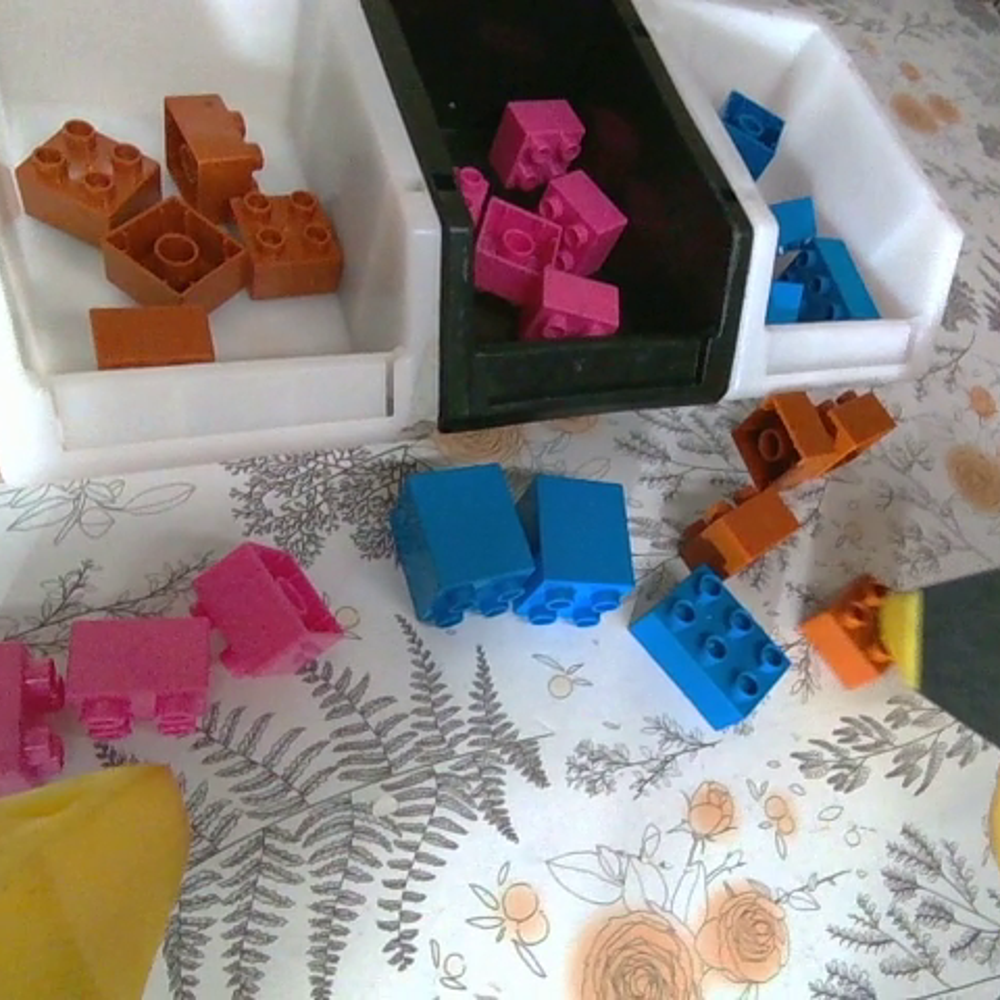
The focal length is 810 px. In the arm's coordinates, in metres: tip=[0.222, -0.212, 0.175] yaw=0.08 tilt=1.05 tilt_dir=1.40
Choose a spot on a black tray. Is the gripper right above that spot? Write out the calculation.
Black tray: pixel (586, 378)
Spot straight below the gripper: (356, 908)
Offset right in the image ≈ 0.052 m
Offset up in the image ≈ 0.167 m
Image right, in the arm's axes = (cos(yaw), sin(yaw)) = (cos(0.08), sin(0.08)) = (0.997, 0.080)
Image up, in the arm's axes = (-sin(yaw), cos(yaw)) = (-0.080, 0.997)
Move = offset right * image right + offset up * image up = 0.052 * (0.997, 0.080) + 0.167 * (-0.080, 0.997) = (0.038, 0.171) m
New position = tip + move = (0.222, -0.212) + (0.038, 0.171) = (0.260, -0.041) m
Length of the move = sqrt(0.038^2 + 0.171^2) = 0.175 m
Lined up (within 0.02 m)? 0.175 >= 0.02, so no
